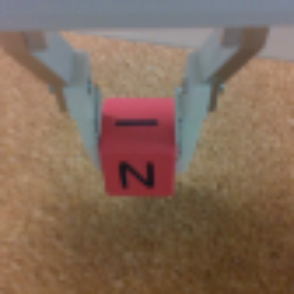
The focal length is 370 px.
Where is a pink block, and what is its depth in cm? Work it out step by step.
Position in the image: (138, 152)
Endpoints: (99, 147), (173, 147)
Apparent span = 173 - 99 = 74 px
Real span ≈ 3.7 cm
Depth = focal length × real span / apparent span = 370 × 3.7 / 74 = 18.5 cm
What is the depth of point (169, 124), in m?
0.188
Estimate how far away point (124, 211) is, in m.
0.215
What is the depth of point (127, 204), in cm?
21.8
